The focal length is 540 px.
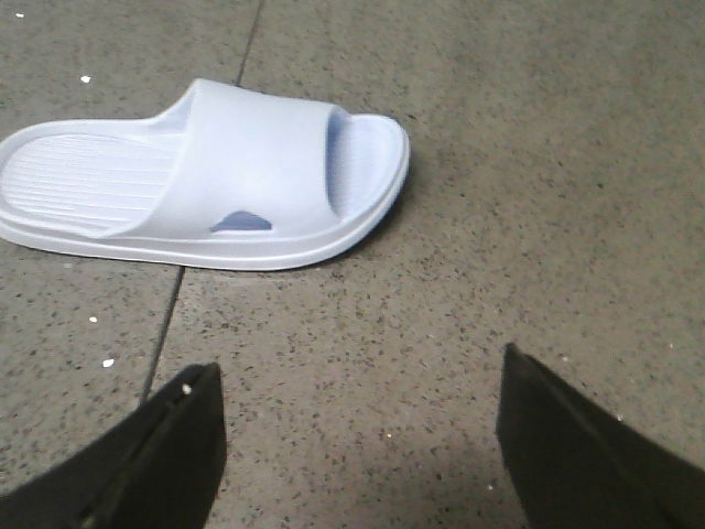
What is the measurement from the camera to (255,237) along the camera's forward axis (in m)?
0.281

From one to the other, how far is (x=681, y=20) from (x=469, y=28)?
0.165 m

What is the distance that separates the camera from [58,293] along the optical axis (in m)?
0.289

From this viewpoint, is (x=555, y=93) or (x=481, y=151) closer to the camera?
(x=481, y=151)

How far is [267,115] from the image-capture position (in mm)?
292

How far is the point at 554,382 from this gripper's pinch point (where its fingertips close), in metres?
0.040

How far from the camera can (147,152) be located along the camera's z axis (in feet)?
1.027

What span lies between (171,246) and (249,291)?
0.153ft

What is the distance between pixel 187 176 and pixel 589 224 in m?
0.223

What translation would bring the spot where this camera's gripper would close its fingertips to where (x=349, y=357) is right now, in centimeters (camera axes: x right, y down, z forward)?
(-0.3, 2.0, 15.1)

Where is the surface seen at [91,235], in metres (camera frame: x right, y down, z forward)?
(-0.133, -0.008, 0.283)

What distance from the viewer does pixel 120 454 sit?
3.12 inches

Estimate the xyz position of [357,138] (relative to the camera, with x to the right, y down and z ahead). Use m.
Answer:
(0.005, -0.067, 0.319)

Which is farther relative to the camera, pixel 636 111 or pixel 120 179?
pixel 636 111

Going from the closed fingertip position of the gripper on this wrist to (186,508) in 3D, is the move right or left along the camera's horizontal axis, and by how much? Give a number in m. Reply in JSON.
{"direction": "left", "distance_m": 0.031}

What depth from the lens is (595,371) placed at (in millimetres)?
263

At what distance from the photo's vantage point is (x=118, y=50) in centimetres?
40.6

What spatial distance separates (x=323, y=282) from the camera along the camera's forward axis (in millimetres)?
292

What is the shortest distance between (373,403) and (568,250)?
14.0 cm

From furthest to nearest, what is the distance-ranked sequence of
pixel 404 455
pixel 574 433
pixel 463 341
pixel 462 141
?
pixel 462 141 > pixel 463 341 > pixel 404 455 > pixel 574 433

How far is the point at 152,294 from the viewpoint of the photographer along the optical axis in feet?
0.947

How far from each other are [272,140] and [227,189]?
0.036 meters

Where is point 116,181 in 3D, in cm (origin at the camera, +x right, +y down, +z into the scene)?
(-12.8, -3.9, 30.1)

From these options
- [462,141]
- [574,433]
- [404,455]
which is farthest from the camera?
[462,141]

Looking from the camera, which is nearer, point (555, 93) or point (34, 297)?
point (34, 297)

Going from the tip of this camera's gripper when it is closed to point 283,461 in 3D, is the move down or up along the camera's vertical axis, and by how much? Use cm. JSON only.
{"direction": "down", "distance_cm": 6.1}

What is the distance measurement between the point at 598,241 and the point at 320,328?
0.163 meters
